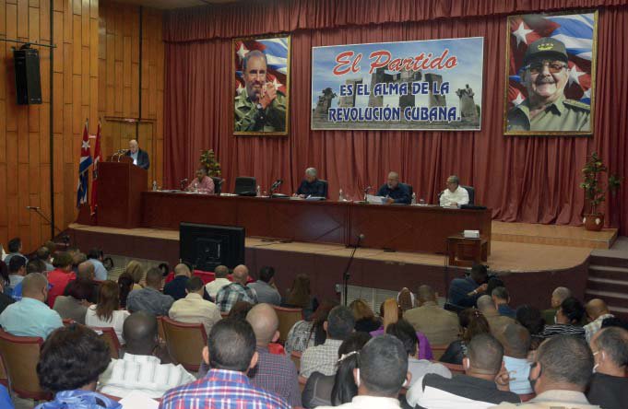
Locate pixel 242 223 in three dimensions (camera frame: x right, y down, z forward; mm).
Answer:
(-1069, 281, 10008)

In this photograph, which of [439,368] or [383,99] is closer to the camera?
[439,368]

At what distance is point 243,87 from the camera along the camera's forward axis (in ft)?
48.1

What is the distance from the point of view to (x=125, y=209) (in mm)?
10641

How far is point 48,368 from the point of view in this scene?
2.36 meters

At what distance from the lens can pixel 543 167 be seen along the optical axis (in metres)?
11.6

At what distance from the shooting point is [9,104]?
10758 mm

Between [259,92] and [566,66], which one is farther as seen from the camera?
[259,92]

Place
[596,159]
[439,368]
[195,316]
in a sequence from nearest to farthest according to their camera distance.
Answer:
[439,368]
[195,316]
[596,159]

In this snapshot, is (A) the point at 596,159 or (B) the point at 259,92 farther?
(B) the point at 259,92

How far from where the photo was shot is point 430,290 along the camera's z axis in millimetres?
5605

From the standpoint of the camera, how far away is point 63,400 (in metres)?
2.29

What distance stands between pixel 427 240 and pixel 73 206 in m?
6.48

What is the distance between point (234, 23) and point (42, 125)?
5124mm

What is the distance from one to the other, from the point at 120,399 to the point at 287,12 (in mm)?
11833

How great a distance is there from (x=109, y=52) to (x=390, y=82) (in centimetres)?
598

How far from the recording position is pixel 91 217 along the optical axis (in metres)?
11.1

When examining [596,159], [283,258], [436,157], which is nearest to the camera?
[283,258]

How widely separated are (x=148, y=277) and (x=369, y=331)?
2.10 m

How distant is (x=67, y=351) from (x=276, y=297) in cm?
407

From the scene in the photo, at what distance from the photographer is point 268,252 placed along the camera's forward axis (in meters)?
8.98

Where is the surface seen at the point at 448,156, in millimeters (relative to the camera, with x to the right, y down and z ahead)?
(2502, -900, 12516)

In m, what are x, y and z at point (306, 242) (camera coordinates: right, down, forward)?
(-0.10, 0.54, 9.55)
